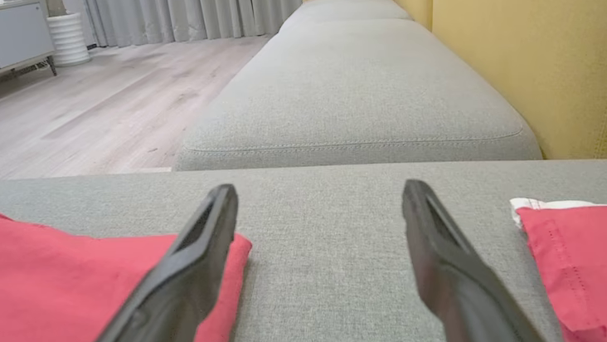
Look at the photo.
Taking depth into account, the surface at 10,196 and the surface at 104,206 are 13.4 cm apart.
From the viewpoint of this photo, the surface at 551,168 is 39.5 cm away.
The scene depth at the surface at 10,196 is 43.8 cm.
From the viewpoint of this photo, the surface at 450,255 is 8.2 cm away.
The scene depth at the surface at 282,61 is 92.9 cm.
The camera is separated from the surface at 345,158 by 57.5 cm.
The camera sees the surface at 104,206 at a depth of 38.8 cm.
The distance from the surface at 450,255 to the surface at 345,158 is 49.5 cm.
